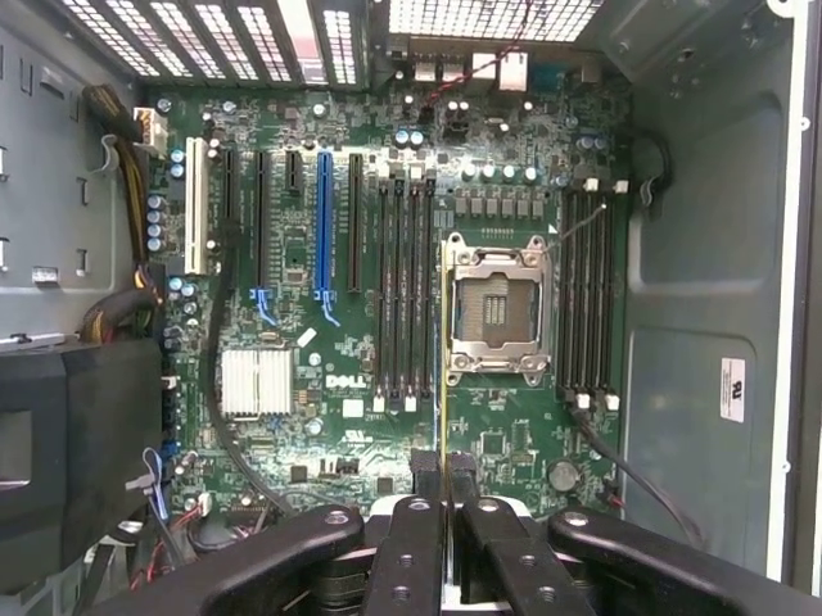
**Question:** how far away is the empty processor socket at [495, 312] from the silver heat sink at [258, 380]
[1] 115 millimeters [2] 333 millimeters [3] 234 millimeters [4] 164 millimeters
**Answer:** [4]

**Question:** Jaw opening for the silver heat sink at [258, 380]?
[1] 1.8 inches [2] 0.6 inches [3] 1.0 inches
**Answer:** [1]

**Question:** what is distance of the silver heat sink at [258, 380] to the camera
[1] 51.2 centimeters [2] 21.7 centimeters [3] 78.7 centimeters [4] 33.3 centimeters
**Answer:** [4]

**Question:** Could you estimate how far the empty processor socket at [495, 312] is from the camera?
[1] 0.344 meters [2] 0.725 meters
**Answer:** [1]

